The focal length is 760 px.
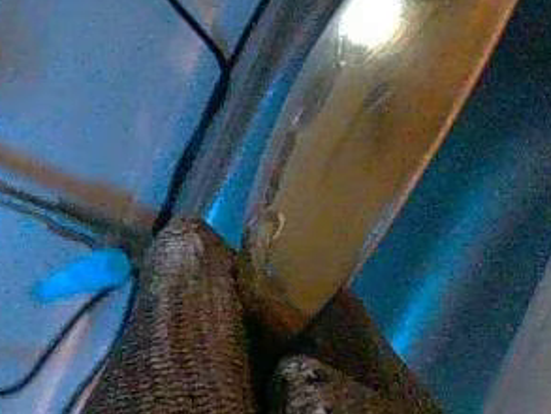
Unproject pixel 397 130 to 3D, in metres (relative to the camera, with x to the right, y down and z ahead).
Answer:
(0.011, -0.007, 0.072)

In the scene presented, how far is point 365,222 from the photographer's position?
0.243 ft

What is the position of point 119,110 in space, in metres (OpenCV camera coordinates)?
(-0.115, -0.071, 0.543)

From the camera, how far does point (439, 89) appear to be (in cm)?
7.1

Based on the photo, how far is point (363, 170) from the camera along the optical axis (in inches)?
2.90

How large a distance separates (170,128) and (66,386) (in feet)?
0.70

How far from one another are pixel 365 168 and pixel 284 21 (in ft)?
1.38

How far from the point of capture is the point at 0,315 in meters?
0.55

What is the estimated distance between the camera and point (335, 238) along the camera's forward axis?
0.07 m

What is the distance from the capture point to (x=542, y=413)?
0.413ft

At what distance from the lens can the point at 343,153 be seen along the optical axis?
74 mm

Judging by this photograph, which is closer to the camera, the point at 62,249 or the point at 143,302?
the point at 143,302

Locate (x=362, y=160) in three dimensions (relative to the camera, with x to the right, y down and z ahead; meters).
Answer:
(0.008, -0.004, 0.074)

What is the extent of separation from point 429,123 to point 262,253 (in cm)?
2.2

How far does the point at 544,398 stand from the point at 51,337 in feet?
1.59

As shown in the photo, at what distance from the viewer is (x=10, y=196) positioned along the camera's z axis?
0.49 meters

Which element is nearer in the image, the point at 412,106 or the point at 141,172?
the point at 412,106

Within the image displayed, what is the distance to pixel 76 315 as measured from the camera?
21.67 inches

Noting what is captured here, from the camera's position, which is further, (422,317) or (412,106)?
(422,317)

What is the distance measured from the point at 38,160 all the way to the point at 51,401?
18.8cm
